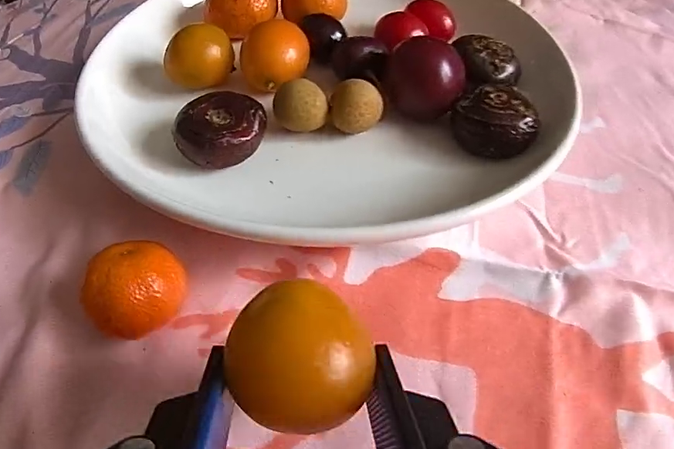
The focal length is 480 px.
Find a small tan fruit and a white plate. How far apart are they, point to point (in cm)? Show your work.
Small tan fruit: pixel (354, 99), depth: about 20.3 cm
White plate: pixel (401, 180), depth: about 20.0 cm
Difference in the image plane: about 4.1 cm
Depth difference = 20.3 - 20.0 = 0.3 cm
Straight-line distance = sqrt(difference in the image plane^2 + depth difference^2) = sqrt(4.1^2 + 0.3^2) = 4.1 cm
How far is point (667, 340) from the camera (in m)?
0.147
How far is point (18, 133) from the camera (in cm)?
25.0
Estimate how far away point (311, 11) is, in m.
0.259
